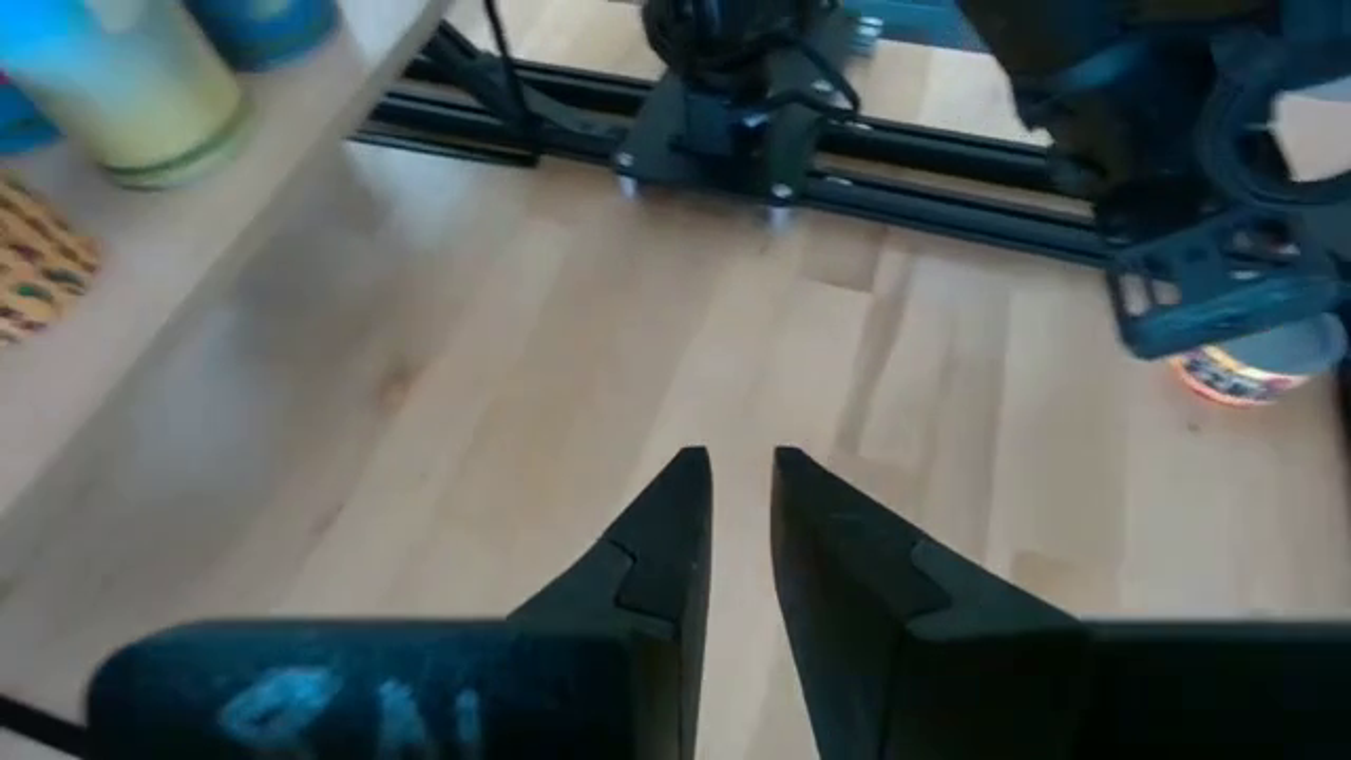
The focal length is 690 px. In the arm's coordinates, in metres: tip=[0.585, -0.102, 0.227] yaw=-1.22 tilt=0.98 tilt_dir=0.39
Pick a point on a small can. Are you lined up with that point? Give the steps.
Small can: at (264, 32)
Spot straight below the gripper: (731, 719)
Offset right in the picture ≈ -0.199 m
Offset up in the picture ≈ 0.253 m
Picture right, in the arm's axes = (cos(yaw), sin(yaw)) = (cos(-1.22), sin(-1.22)) = (0.344, -0.939)
Picture up, in the arm's axes = (-sin(yaw), cos(yaw)) = (0.939, 0.344)
Move = offset right × picture right + offset up × picture up = -0.199 × (0.344, -0.939) + 0.253 × (0.939, 0.344) = (0.169, 0.274) m
Target = tip + move = (0.585, -0.102) + (0.169, 0.274) = (0.754, 0.172) m
Length of the move = √(0.169² + 0.274²) = 0.322 m
Lined up (within 0.02 m)? 0.322 ≥ 0.02, so no
